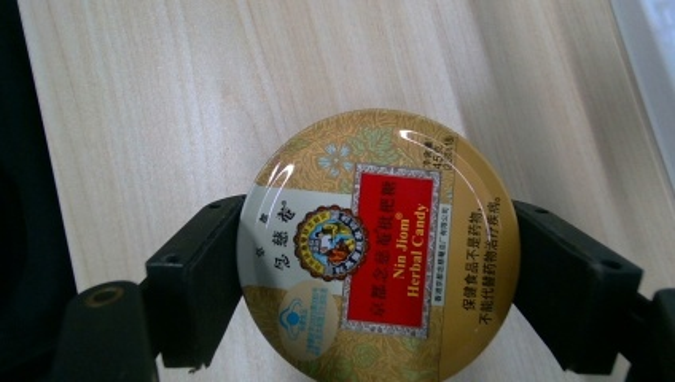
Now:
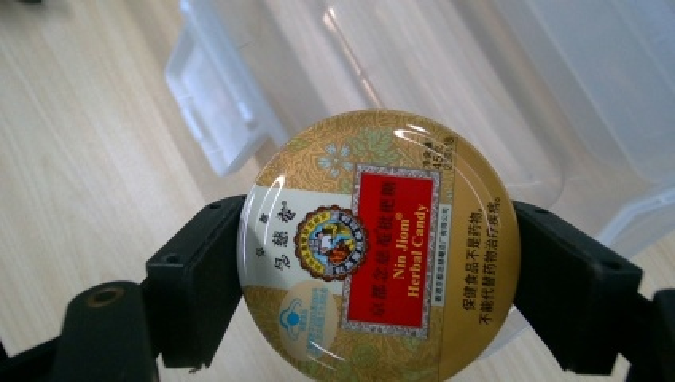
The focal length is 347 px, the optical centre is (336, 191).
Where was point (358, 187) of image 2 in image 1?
moved
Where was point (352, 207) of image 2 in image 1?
moved
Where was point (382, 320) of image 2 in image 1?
moved
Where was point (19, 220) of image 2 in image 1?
[162, 178]
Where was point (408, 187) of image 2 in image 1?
moved
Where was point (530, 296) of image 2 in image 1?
on the gripper
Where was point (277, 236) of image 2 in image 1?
moved
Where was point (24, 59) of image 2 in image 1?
out of view
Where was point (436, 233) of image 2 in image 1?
moved
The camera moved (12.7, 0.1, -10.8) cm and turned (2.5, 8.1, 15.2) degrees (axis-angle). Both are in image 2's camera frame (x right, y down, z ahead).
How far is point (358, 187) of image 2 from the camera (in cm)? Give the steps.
Match in image 1: it moved, so can't triangulate
Estimated depth ≈ 8.1 cm
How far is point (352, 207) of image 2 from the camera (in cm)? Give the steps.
Match in image 1: it moved, so can't triangulate
Estimated depth ≈ 8.1 cm
